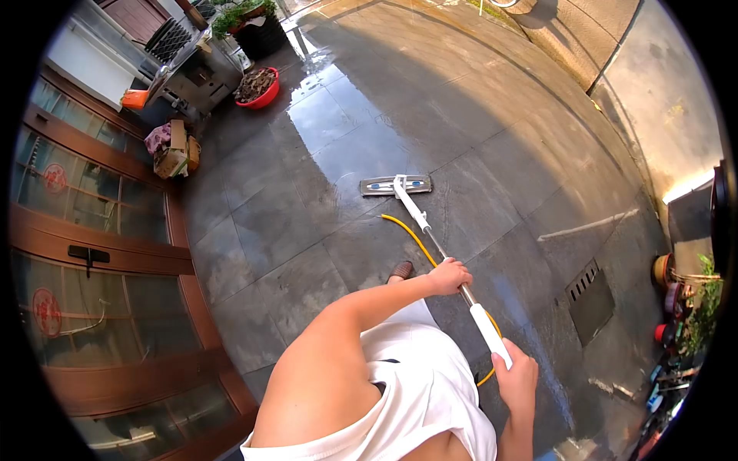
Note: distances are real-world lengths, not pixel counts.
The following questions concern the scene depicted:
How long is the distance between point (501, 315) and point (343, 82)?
7.090 feet

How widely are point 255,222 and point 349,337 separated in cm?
155.6

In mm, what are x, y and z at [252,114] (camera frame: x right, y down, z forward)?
(-1094, -965, 1853)

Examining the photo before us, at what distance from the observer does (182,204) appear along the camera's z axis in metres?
1.744

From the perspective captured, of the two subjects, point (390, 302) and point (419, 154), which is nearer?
point (390, 302)

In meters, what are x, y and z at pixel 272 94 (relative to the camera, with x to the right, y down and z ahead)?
(-0.871, -1.115, 1.786)

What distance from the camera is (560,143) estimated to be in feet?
4.281

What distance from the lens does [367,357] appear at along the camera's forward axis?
372mm

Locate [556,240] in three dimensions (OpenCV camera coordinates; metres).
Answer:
(1.289, 0.154, 1.246)

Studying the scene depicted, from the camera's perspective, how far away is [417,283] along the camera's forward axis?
1.577ft

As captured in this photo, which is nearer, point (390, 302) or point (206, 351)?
point (390, 302)

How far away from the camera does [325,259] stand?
1.483 m

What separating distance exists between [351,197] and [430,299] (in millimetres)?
816

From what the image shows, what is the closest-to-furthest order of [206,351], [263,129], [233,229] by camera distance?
[206,351] < [233,229] < [263,129]

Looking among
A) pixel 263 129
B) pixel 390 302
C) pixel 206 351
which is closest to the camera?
pixel 390 302

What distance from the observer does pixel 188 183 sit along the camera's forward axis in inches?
69.42

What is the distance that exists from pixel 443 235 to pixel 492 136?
0.833 m

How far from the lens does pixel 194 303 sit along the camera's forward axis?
1.366 m

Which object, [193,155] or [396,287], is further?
[193,155]

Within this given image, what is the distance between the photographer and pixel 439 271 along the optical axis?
1.764 feet

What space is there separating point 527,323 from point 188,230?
2.765 m

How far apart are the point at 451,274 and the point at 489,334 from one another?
0.175 m

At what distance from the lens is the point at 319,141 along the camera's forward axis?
66.36 inches
